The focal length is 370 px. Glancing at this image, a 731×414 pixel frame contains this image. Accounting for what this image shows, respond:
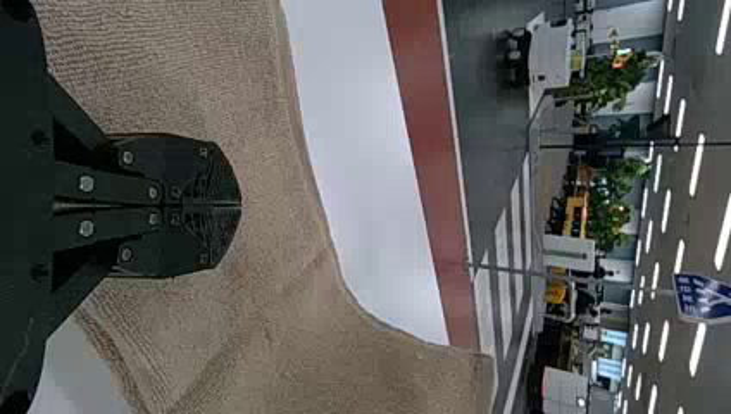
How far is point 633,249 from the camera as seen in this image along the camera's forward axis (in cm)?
1247.4

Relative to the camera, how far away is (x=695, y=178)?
7.136 m

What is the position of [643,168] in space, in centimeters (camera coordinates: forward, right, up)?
(1182.5, 889.6, 119.1)

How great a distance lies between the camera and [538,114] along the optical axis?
6670 mm

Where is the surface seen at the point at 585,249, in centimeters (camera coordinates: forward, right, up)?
(702.5, 415.7, -83.1)

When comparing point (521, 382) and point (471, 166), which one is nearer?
point (471, 166)

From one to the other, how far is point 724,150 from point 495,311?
466.4 cm

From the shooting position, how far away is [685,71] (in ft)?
28.392

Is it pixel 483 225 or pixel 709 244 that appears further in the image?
pixel 709 244

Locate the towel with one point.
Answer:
(259, 111)

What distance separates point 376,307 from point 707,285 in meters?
3.299

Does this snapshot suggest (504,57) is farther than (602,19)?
No

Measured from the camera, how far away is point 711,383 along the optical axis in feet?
18.372

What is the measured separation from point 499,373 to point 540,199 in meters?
3.740

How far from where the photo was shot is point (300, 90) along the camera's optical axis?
313 millimetres

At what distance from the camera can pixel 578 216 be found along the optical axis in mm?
8376

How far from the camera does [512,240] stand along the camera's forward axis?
545.6cm

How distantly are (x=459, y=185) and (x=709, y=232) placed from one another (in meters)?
5.761
